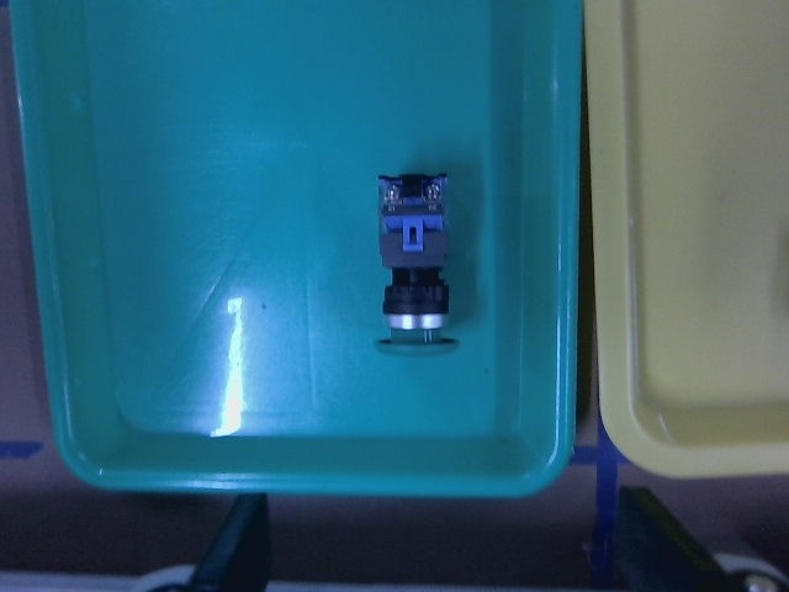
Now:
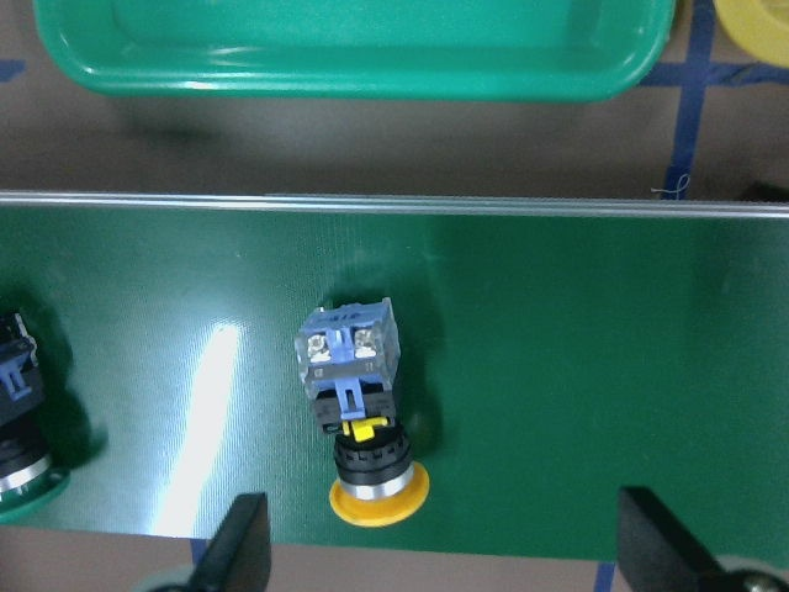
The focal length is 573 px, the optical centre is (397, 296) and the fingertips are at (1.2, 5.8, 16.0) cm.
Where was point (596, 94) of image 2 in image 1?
[514, 494]
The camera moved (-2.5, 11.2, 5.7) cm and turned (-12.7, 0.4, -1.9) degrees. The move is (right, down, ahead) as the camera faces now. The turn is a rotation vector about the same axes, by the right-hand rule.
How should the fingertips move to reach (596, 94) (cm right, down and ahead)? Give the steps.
Match in image 1: (514, 494)
Lens distortion: small
Without the rotation = (514, 494) rotated by (12.7, -0.4, 1.9) degrees = (500, 363)
Parallax in y = 363 - 94 = 269 px
Pixels from centre = 363 - 296 = 67 px
Depth = (focal length × move down - pixels from centre × move ahead) / parallax = (573 × 11.2 - 67 × 5.7) / 269 = (6417.6 - 381.9) / 269 = 6035.7 / 269 = 22.4 cm
Right of the camera = (x - centre x) × depth / focal length = (596 - 397) × 22.4 / 573 = 7.8 cm
Down from the camera = (y - centre y) × depth / focal length = (94 - 296) × 22.4 / 573 = -7.9 cm
From the fingertips = (right, down, depth) - fingertips = (7.8, -7.9, 22.4) - (1.2, 5.8, 16.0) = (6.6, -13.7, 6.4) cm
Is that point where the fingertips would close? no
